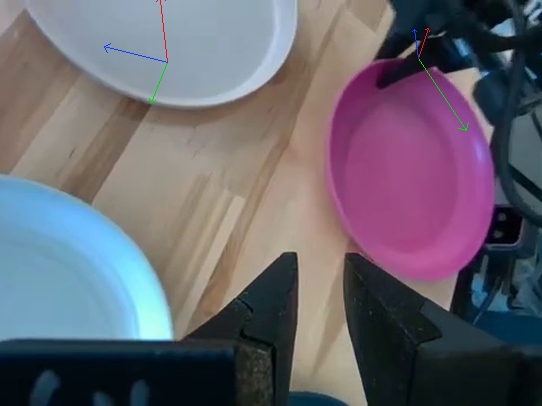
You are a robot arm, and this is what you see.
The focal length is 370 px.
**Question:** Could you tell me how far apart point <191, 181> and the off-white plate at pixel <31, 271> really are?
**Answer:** 0.106 m

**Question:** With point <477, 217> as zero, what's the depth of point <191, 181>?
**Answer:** -0.088 m

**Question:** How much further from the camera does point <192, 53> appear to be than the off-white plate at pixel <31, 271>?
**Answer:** 0.055 m

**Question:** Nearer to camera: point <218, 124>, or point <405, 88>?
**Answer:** point <218, 124>

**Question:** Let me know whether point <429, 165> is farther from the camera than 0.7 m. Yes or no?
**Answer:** no

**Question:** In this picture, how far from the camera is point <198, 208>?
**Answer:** 0.256 m

